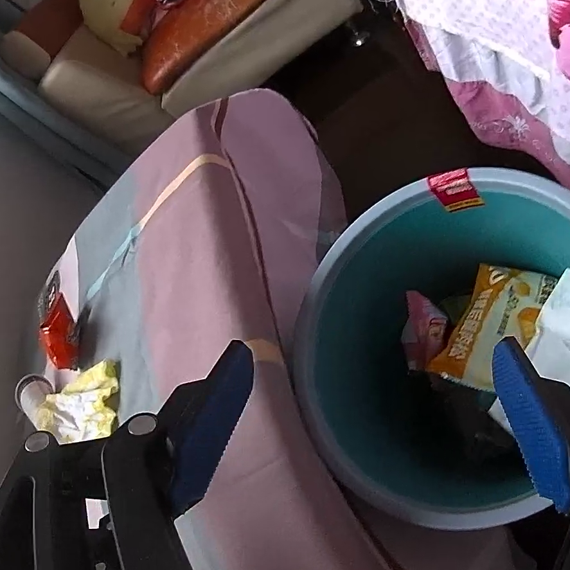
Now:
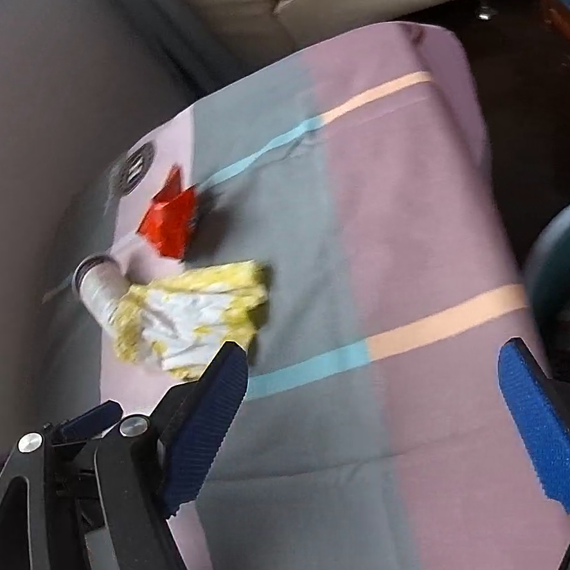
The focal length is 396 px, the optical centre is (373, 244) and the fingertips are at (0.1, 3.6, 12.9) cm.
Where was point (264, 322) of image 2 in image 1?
[118, 406]
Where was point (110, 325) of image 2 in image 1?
[39, 428]
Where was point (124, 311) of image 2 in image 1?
[43, 416]
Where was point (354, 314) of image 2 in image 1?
[156, 390]
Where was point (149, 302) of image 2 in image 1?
[57, 405]
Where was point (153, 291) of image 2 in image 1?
[59, 396]
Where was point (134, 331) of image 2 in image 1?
[52, 429]
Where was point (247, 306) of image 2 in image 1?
[103, 397]
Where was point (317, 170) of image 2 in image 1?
[136, 273]
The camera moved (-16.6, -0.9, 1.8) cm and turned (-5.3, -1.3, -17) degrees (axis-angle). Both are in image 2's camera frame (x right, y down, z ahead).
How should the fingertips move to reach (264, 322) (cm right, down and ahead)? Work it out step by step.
Match in image 1: (118, 406)
Lens distortion: too large to triangulate
Estimated depth: about 26.7 cm
Right of the camera: about -7.7 cm
Down from the camera: about 5.4 cm
From the fingertips = (right, down, depth) - fingertips = (-7.7, 5.4, 26.7) - (0.1, 3.6, 12.9) = (-7.8, 1.8, 13.8) cm
If I closed now, would that point be between the fingertips? no
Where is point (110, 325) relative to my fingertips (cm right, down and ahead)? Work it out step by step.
Match in image 1: (39, 428)
Lens distortion: too large to triangulate
Estimated depth: about 27.2 cm
Right of the camera: about -22.0 cm
Down from the camera: about 6.7 cm
From the fingertips = (right, down, depth) - fingertips = (-22.0, 6.7, 27.2) - (0.1, 3.6, 12.9) = (-22.1, 3.1, 14.3) cm
If I closed now, would that point be between the fingertips? no
